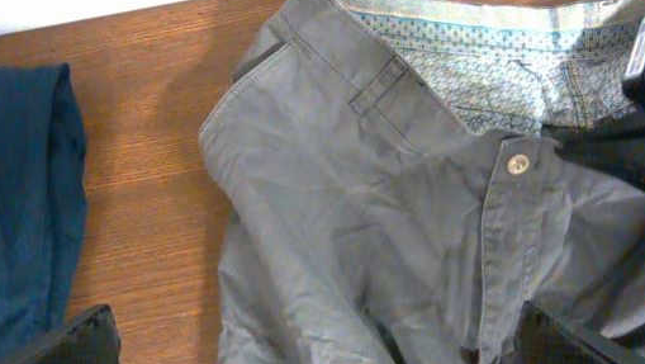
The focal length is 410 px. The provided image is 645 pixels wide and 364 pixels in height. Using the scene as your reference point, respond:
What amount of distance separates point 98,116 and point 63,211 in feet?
0.275

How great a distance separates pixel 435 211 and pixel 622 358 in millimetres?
238

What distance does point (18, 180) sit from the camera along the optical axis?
0.255m

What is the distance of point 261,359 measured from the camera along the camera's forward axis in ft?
0.892

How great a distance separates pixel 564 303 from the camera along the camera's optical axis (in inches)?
11.48

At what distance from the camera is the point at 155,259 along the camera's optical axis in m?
0.294

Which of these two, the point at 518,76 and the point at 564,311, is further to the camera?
the point at 518,76

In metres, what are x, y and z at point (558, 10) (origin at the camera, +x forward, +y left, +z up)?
(0.345, -0.200, 0.145)

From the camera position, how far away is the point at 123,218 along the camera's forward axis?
300mm

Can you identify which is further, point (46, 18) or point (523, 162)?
point (46, 18)

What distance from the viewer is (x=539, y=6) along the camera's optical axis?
1.137 ft

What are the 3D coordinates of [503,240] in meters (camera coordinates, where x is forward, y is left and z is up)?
(0.291, -0.128, -0.041)

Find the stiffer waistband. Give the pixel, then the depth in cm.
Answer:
(446, 38), 34.1 cm

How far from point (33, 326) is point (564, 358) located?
0.943 ft

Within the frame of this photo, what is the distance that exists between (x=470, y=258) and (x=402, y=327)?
0.069 meters

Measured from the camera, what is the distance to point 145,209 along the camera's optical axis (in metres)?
0.302

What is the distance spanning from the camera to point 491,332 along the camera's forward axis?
27.9cm

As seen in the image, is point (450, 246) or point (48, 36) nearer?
point (450, 246)
